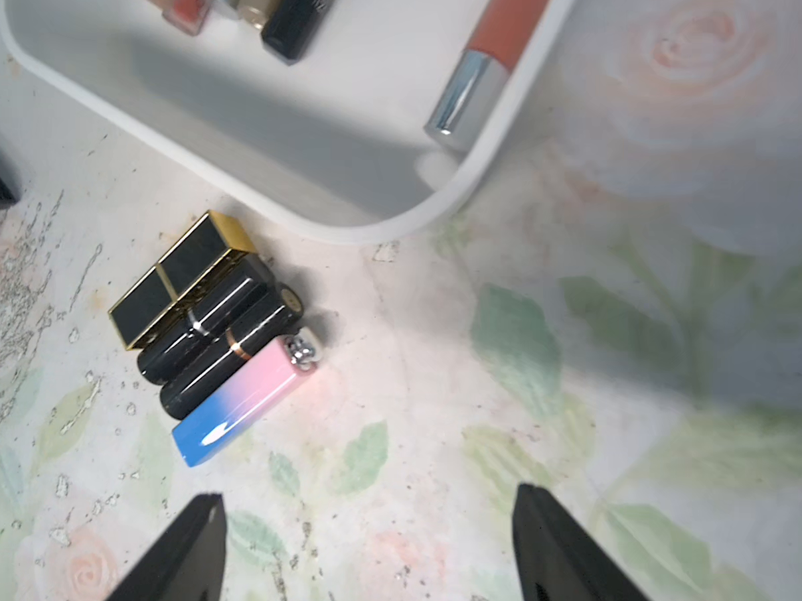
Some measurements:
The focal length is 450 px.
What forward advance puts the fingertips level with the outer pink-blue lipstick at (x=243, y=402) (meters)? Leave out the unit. 0.088
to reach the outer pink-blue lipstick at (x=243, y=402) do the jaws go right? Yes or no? No
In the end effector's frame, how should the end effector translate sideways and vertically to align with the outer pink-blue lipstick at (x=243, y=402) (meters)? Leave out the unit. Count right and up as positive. -0.052, -0.056
